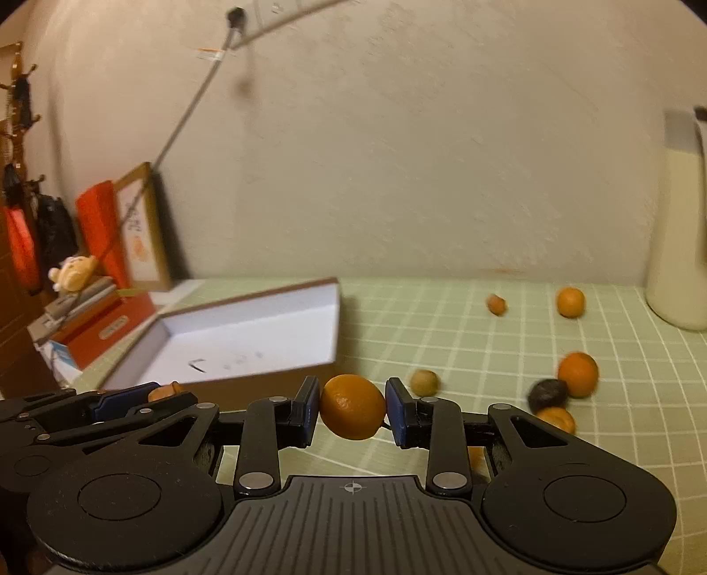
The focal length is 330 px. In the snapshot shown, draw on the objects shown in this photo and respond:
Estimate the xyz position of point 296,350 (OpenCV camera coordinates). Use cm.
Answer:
(-7.3, 5.8, 40.8)

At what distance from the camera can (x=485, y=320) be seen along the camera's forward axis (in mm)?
388

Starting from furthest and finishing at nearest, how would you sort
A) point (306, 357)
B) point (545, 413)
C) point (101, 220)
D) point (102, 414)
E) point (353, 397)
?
point (101, 220)
point (306, 357)
point (545, 413)
point (102, 414)
point (353, 397)

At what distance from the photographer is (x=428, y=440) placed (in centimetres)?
9.3

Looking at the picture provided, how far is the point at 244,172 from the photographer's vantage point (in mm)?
596

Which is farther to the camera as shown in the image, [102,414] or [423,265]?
[423,265]

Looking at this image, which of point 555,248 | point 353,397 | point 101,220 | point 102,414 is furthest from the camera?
point 101,220

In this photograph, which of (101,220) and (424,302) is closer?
(424,302)

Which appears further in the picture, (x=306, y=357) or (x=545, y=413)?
(x=306, y=357)

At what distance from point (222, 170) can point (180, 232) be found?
9.69 inches

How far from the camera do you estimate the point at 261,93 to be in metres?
0.495

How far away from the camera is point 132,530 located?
0.036 m

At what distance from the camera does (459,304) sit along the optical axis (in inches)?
17.10

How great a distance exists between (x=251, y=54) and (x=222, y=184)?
0.284 meters

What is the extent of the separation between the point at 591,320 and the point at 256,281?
591 millimetres

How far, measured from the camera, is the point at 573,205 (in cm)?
38.3

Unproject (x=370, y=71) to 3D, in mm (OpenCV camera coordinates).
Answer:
(24, -352, 411)

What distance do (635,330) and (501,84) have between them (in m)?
0.362

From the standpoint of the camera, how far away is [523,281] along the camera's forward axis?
1.478 feet

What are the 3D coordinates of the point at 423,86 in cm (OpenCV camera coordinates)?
(9.9, -31.2, 39.4)

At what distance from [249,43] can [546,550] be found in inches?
27.53

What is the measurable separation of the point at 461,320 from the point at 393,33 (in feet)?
1.396

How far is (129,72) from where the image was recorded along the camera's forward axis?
22.62 inches
